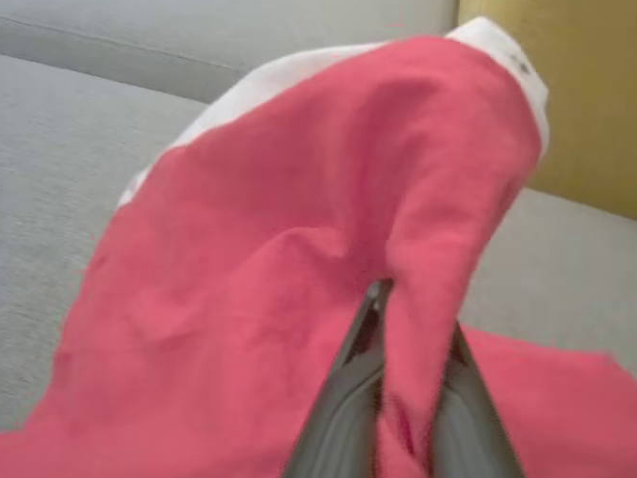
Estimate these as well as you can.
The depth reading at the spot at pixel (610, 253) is 0.315 m.
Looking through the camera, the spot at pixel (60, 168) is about 0.278 m away.
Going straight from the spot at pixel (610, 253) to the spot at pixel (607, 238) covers 0.017 m.
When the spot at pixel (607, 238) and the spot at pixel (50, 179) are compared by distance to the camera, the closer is the spot at pixel (50, 179).
